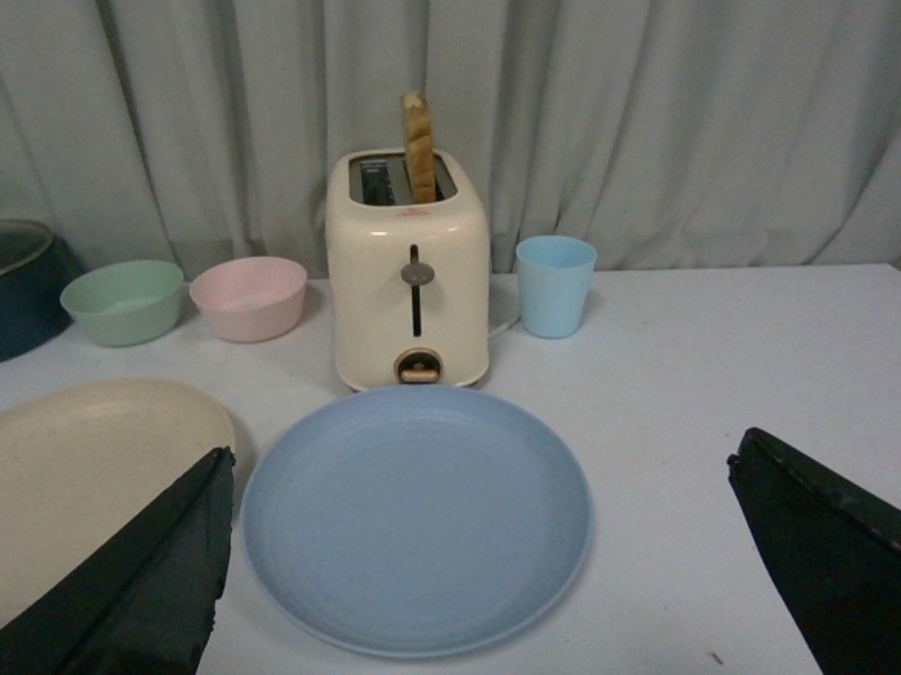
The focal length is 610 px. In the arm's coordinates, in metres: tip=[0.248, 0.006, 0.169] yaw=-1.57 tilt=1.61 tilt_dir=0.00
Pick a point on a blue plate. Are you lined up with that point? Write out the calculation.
Blue plate: at (417, 514)
Spot straight below the gripper: below the image
Gap right in the image ≈ -0.010 m
Gap up in the image ≈ 0.224 m
Image right, in the arm's axes = (cos(yaw), sin(yaw)) = (cos(-1.57), sin(-1.57)) = (0.001, -1.000)
Image up, in the arm's axes = (-sin(yaw), cos(yaw)) = (1.000, 0.001)
Move = gap right × image right + gap up × image up = -0.010 × (0.001, -1.000) + 0.224 × (1.000, 0.001) = (0.224, 0.010) m
Goal = tip + move = (0.248, 0.006) + (0.224, 0.010) = (0.472, 0.016) m
Distance to move = √(0.224² + 0.010²) = 0.224 m
Lined up (within 0.02 m)? 0.224 ≥ 0.02, so no
